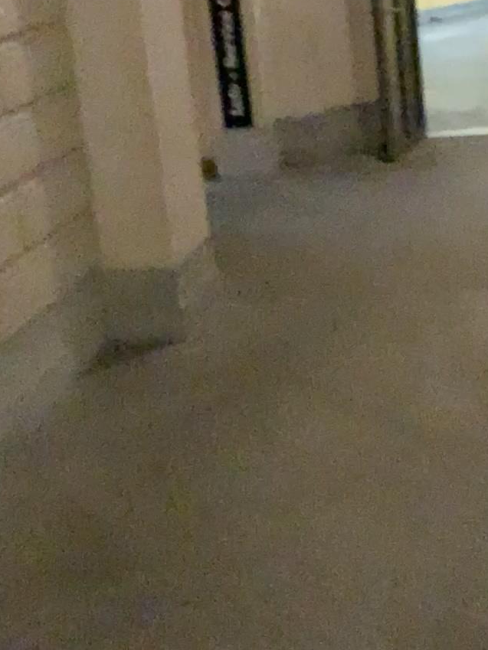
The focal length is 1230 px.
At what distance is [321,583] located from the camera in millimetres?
3549

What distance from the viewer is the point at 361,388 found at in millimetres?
4782

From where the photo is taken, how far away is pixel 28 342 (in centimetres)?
503

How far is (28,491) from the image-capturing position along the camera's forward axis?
425 centimetres

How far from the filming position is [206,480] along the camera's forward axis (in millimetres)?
4216
